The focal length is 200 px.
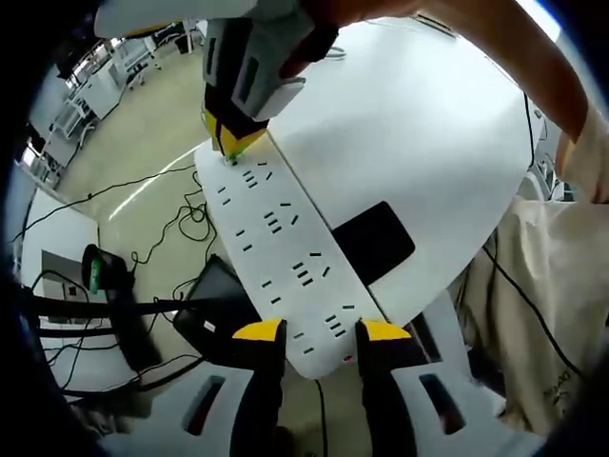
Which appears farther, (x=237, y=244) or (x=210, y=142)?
(x=210, y=142)

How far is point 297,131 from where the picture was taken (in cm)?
17.7

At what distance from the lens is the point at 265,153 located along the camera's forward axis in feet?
0.503

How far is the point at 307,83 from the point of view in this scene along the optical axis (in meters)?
0.203

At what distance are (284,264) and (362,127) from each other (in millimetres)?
154

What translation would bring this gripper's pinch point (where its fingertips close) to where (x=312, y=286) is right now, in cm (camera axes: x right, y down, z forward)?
(-0.1, -1.3, 0.4)

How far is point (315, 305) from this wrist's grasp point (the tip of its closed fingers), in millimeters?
2

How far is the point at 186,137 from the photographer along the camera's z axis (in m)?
1.046

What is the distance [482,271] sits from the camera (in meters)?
0.243

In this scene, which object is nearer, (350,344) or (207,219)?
(350,344)

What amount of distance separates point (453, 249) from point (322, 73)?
0.868 feet

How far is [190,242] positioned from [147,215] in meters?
0.424

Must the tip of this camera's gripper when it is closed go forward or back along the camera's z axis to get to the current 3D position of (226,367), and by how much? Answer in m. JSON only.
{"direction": "back", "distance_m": 0.067}

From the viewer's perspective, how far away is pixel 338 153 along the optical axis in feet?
0.565

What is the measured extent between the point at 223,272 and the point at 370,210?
31.61 inches

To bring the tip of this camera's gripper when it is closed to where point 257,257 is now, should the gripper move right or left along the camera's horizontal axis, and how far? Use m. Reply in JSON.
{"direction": "left", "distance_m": 0.039}

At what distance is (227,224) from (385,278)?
127mm

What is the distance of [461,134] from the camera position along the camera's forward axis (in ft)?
0.656

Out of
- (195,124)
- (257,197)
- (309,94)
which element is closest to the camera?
(257,197)

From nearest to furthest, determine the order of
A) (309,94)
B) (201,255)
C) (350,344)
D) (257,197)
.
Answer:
(350,344) < (257,197) < (309,94) < (201,255)

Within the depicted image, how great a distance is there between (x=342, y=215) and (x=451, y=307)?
8.78 inches

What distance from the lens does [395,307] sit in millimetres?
139

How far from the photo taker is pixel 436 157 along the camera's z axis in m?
0.181

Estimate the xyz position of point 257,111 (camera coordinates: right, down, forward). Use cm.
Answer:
(-3.1, -6.1, 8.8)

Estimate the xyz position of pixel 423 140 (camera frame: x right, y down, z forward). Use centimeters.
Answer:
(11.9, -9.9, 18.7)

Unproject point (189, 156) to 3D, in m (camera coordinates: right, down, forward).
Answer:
(-0.794, -0.448, 0.999)

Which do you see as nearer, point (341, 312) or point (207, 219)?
point (341, 312)
